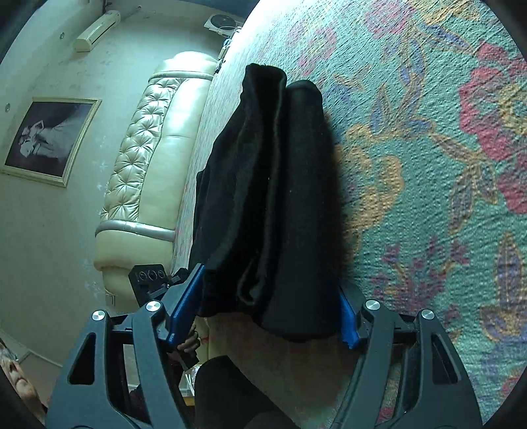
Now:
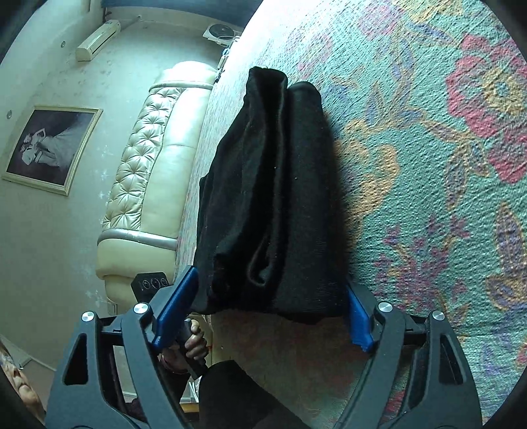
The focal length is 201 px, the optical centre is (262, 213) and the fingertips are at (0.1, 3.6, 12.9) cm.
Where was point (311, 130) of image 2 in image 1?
[310, 135]
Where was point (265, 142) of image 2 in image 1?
[260, 145]
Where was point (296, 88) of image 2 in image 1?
[295, 87]
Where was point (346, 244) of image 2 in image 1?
[343, 257]
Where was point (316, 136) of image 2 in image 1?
[315, 142]
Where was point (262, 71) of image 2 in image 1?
[259, 68]
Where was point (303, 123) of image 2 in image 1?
[301, 126]
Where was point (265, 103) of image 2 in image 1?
[261, 105]
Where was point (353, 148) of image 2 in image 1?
[355, 155]
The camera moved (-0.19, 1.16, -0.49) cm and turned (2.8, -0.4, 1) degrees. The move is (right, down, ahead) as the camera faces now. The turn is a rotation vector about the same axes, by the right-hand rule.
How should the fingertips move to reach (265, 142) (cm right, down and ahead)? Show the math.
In image 1: (260, 145)
Lens distortion: too large to triangulate
Estimated depth ≈ 12.6 cm
Right of the camera ≈ 0.2 cm
Down from the camera ≈ -4.7 cm
Offset = (right, down, depth) − fingertips = (0.2, -4.7, 12.6) − (0.1, 3.6, 12.9) = (0.1, -8.3, -0.3) cm
If I closed now, would that point be between the fingertips? no
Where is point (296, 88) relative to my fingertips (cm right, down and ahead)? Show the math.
In image 1: (295, 87)
Lens distortion: too large to triangulate
Estimated depth ≈ 13.5 cm
Right of the camera ≈ 2.7 cm
Down from the camera ≈ -9.8 cm
Offset = (right, down, depth) − fingertips = (2.7, -9.8, 13.5) − (0.1, 3.6, 12.9) = (2.6, -13.4, 0.6) cm
If I closed now, would that point be between the fingertips? no
